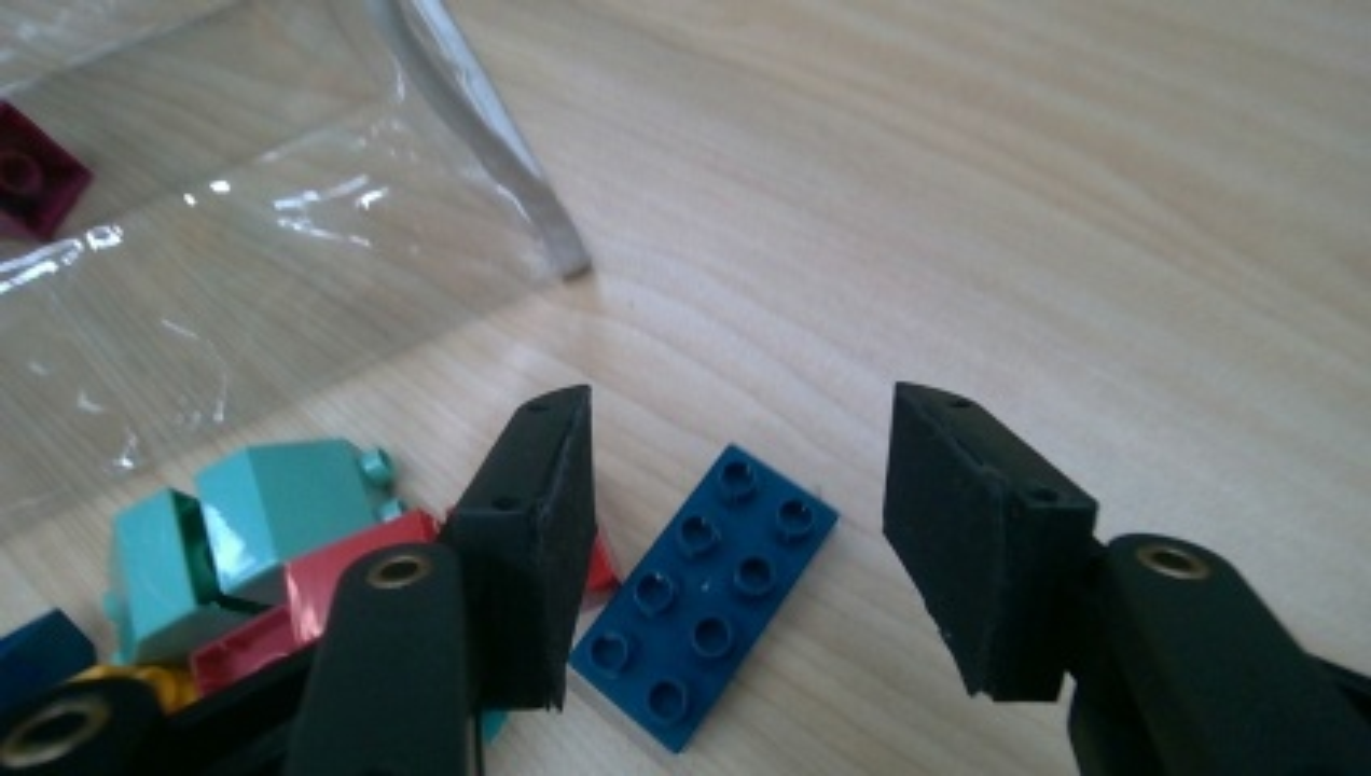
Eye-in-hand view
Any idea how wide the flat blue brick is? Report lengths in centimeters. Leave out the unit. 3.2
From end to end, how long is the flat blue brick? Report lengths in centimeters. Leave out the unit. 6.3
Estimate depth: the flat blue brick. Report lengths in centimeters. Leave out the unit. 16.0
